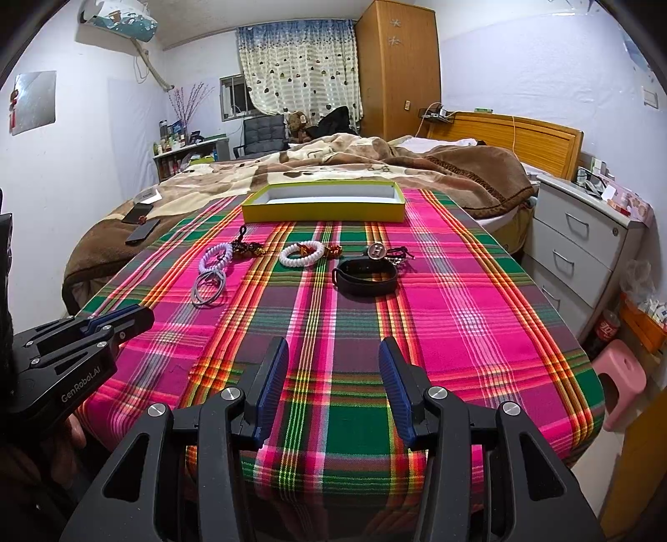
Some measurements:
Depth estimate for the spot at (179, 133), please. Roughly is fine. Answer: approx. 2.1 m
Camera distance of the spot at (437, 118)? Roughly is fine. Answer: approx. 1.6 m
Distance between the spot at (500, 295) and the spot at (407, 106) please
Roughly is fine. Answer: approx. 2.2 m
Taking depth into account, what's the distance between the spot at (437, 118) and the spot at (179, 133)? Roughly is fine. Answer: approx. 2.6 m
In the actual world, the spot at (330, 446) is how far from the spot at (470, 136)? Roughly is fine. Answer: approx. 1.9 m
